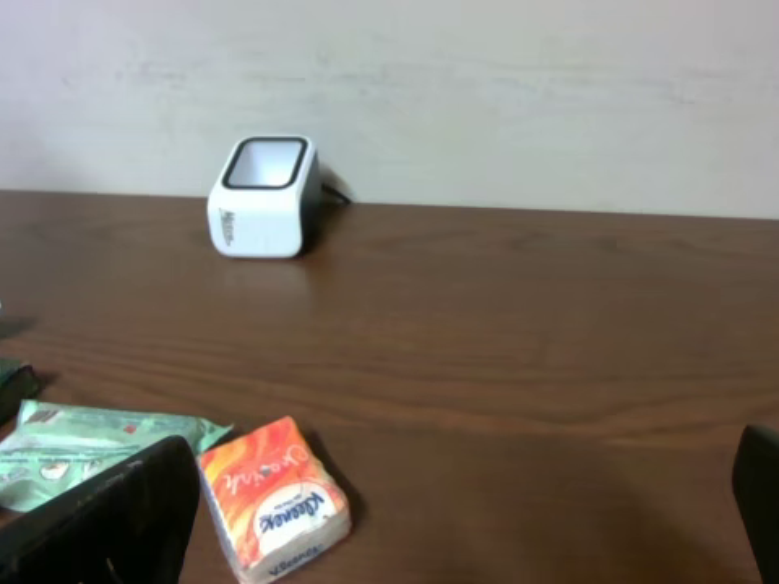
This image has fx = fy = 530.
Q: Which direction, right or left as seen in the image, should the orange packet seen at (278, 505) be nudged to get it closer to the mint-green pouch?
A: left
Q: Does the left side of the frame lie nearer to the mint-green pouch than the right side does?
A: yes
